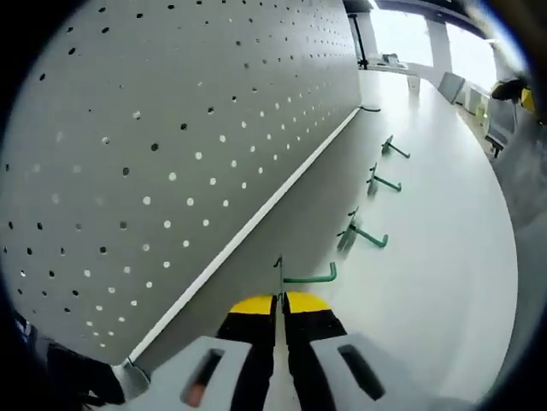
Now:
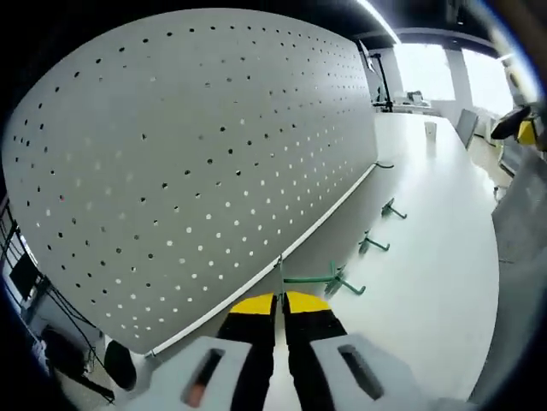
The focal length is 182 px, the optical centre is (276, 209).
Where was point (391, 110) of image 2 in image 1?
[365, 67]
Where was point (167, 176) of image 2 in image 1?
[100, 96]
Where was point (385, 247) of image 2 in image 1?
[396, 187]
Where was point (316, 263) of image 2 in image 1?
[315, 210]
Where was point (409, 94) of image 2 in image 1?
[385, 56]
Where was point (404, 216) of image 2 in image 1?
[408, 155]
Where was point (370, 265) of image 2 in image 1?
[384, 208]
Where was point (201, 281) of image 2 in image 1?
[160, 253]
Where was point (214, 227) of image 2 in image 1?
[169, 165]
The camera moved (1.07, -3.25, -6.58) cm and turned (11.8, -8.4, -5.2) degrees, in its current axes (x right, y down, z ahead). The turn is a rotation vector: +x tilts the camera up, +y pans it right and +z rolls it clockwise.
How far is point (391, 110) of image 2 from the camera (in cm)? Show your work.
In image 1: (365, 67)
Lens distortion: too large to triangulate
Estimated depth ~ 161.0 cm
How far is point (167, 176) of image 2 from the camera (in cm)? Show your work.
In image 1: (100, 96)
Lens distortion: too large to triangulate
Estimated depth ~ 14.4 cm
